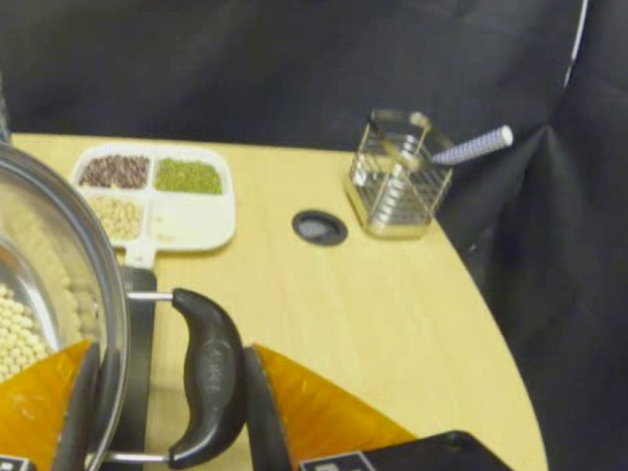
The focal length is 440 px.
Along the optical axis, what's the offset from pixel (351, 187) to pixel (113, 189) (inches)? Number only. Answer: -2.9
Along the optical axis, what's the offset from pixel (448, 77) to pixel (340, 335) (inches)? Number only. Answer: -11.7
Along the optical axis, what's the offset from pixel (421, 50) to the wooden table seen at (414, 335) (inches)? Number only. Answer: -9.6
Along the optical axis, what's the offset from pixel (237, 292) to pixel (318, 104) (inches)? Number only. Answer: 11.1
